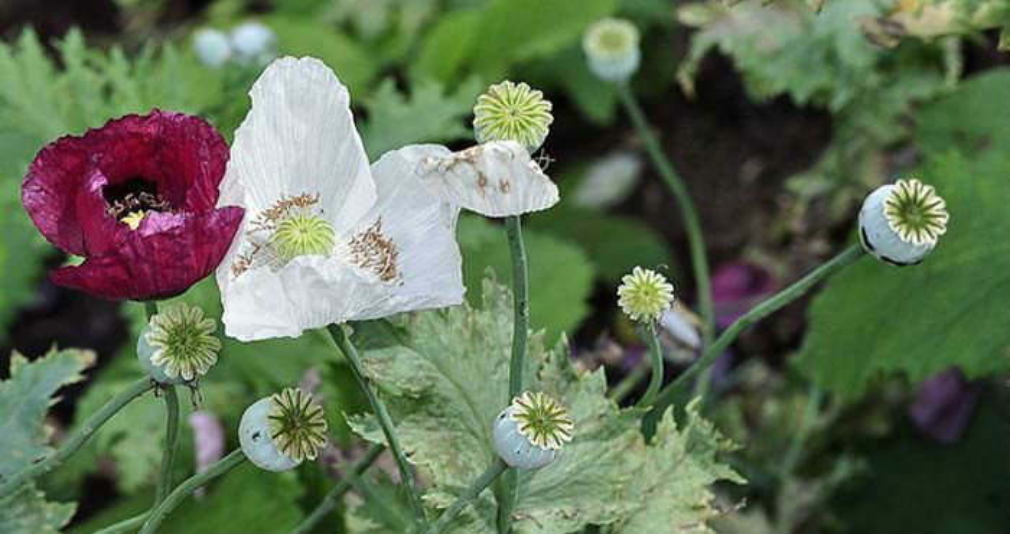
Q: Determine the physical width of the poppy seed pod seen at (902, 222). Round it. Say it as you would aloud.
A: Three centimetres.
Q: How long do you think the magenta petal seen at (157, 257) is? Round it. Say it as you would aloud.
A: Seven centimetres.
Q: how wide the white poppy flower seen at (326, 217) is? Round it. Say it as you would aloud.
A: Ten centimetres.
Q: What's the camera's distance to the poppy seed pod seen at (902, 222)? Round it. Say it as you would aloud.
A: Eighty-one centimetres.
